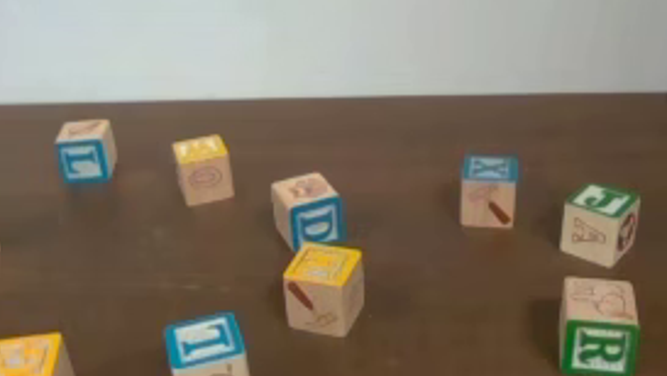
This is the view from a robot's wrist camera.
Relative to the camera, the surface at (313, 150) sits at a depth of 0.546 m.
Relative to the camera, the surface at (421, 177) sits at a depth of 0.505 m.
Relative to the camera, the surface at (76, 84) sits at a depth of 0.643 m.
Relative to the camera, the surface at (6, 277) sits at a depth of 0.442 m.
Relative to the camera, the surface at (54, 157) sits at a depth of 0.565 m.
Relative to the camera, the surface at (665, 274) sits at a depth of 0.399 m.
